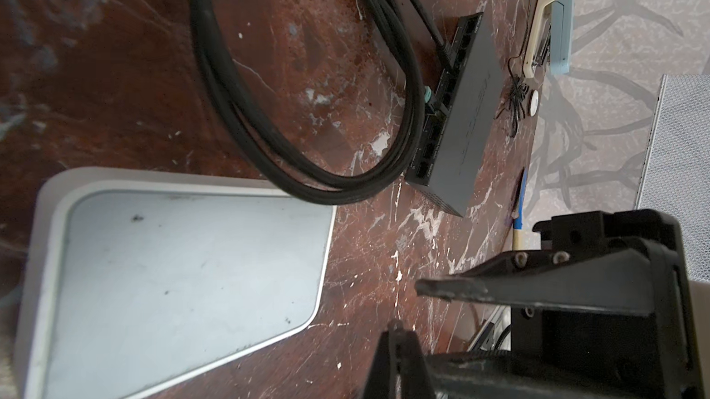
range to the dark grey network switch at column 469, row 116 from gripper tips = 0.230 m
